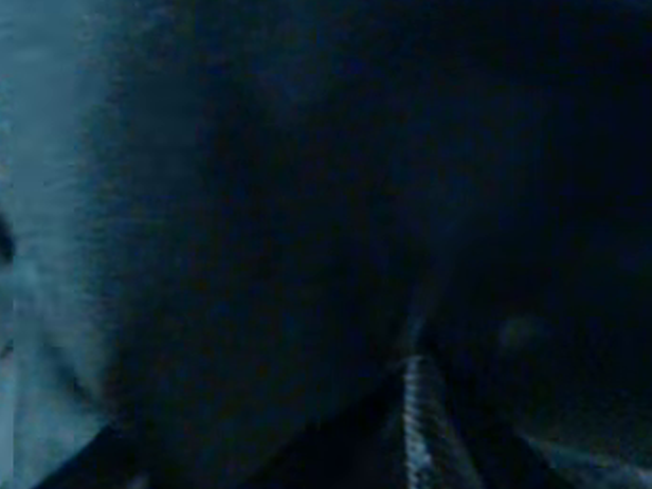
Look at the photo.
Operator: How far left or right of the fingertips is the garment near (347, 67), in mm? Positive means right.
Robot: +7
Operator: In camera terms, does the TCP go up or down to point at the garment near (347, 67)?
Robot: up
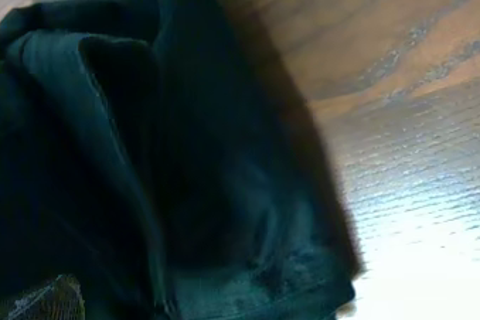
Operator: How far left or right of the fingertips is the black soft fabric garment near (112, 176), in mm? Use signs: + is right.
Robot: -90
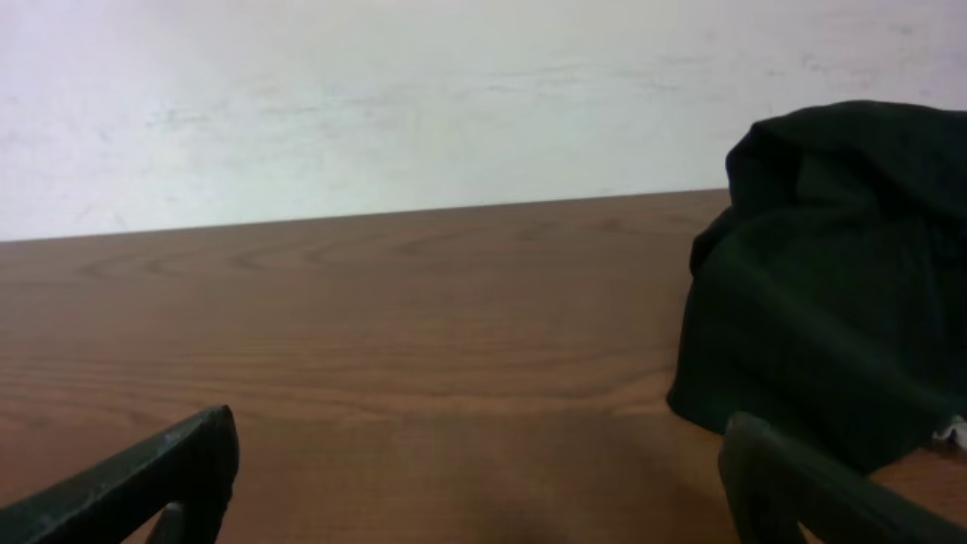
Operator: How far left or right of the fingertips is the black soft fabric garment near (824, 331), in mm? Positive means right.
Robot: +176
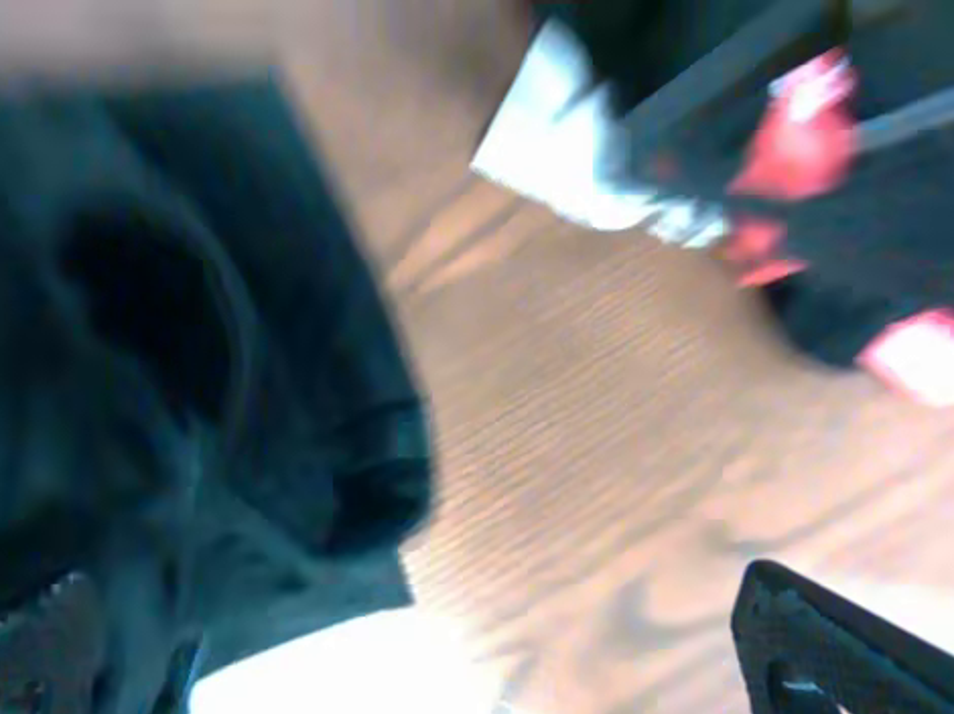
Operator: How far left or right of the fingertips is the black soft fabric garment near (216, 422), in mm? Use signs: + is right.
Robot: -76
